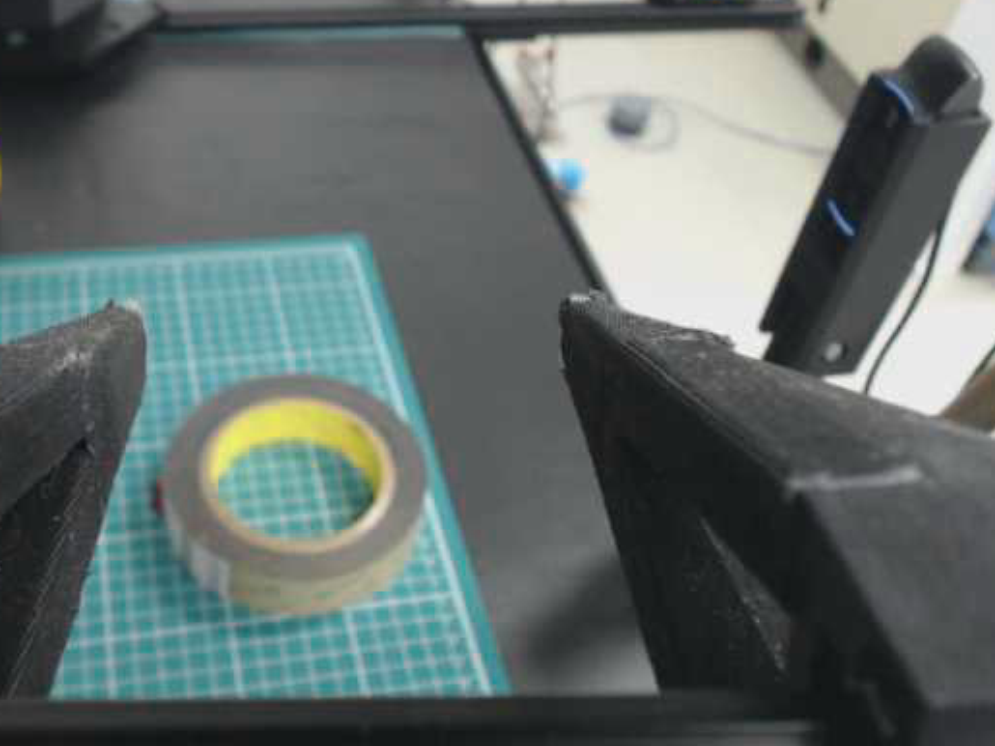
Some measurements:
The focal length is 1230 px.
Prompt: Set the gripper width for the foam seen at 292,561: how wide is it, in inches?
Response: 4.6 inches.

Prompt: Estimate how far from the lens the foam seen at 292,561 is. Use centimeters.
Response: 51.2 centimeters.

